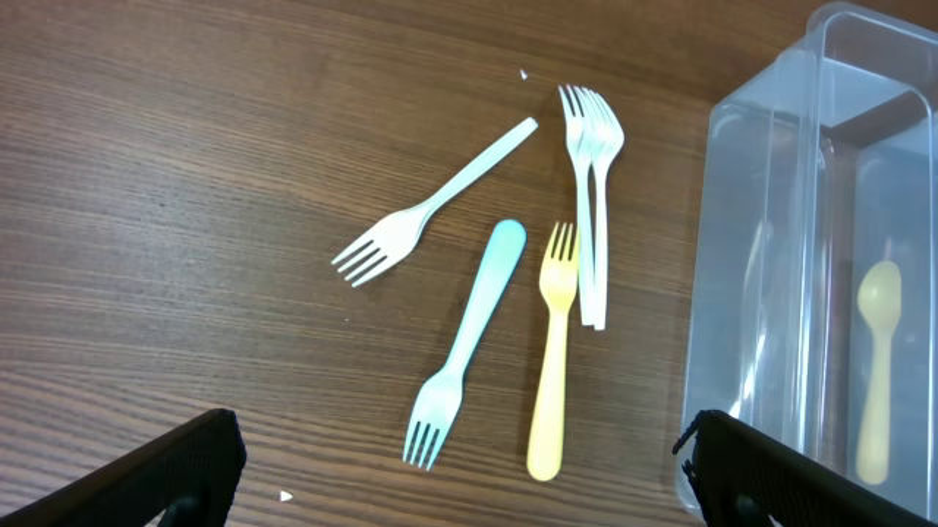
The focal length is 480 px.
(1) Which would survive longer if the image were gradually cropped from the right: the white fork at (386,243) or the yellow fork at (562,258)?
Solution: The white fork.
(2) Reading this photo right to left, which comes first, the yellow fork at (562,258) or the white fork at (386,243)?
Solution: The yellow fork.
